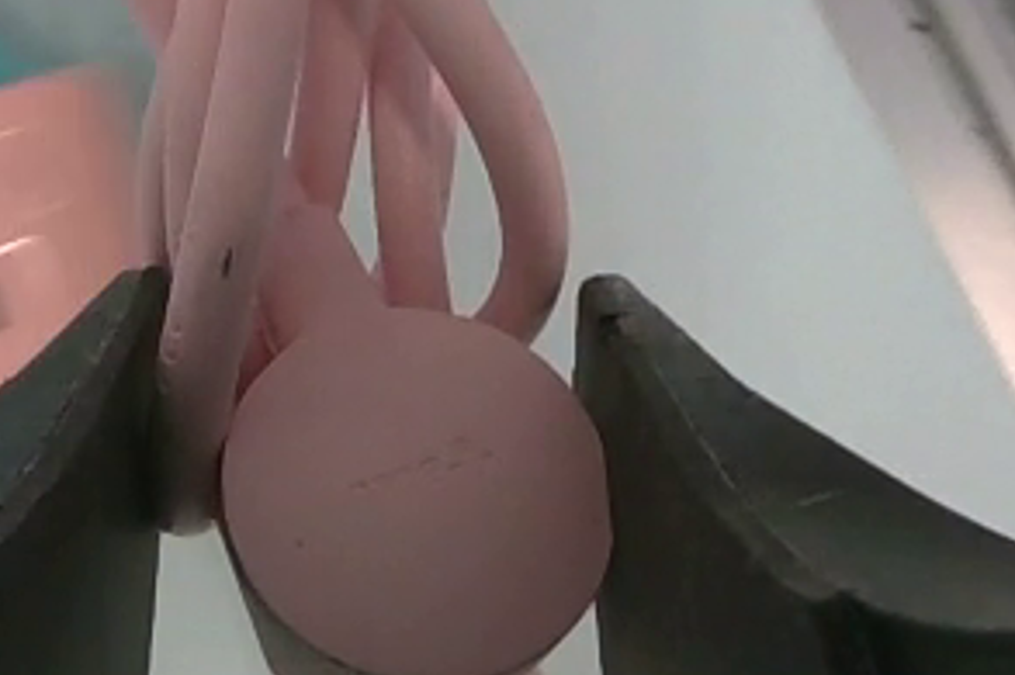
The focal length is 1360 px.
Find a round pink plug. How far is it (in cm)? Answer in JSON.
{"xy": [413, 496], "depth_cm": 11.5}
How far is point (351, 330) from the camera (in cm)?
12.2
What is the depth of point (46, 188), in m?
0.20
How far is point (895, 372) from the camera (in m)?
0.30
